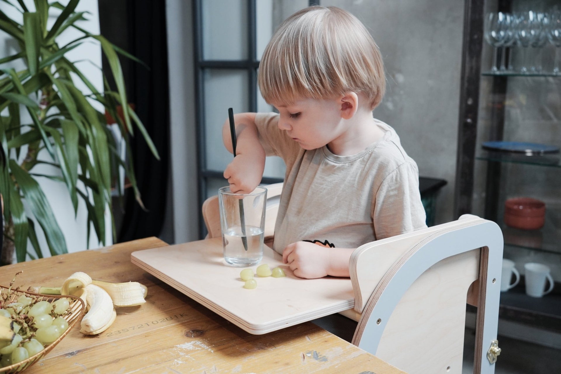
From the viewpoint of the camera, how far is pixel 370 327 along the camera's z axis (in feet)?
2.53

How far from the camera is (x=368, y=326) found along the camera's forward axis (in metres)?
0.77

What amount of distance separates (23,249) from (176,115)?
1601 millimetres

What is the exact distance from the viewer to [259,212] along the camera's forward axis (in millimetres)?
963

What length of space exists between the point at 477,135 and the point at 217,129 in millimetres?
1466

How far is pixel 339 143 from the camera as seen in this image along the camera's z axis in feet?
3.47

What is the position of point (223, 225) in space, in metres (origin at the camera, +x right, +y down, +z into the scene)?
(-0.11, 0.07, 0.98)

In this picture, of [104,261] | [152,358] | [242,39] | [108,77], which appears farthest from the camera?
[108,77]

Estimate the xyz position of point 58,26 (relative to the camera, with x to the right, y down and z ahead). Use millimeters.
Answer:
(-766, -554, 1740)

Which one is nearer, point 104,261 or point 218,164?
point 104,261

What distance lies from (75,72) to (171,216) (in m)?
1.66

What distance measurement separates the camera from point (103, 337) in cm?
76

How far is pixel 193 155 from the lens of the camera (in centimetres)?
305

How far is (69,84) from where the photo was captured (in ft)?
5.65

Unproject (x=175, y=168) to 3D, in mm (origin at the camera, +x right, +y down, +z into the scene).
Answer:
(-640, -111, 3070)

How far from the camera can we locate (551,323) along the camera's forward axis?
1.96 meters

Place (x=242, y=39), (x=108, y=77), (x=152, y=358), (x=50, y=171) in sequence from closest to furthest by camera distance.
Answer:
(x=152, y=358), (x=50, y=171), (x=242, y=39), (x=108, y=77)

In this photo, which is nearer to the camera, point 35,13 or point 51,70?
point 35,13

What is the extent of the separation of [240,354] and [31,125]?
132 cm

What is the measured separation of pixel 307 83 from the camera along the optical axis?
923 mm

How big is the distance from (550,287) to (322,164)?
1504 millimetres

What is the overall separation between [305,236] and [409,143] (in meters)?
1.53

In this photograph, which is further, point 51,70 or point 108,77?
point 108,77
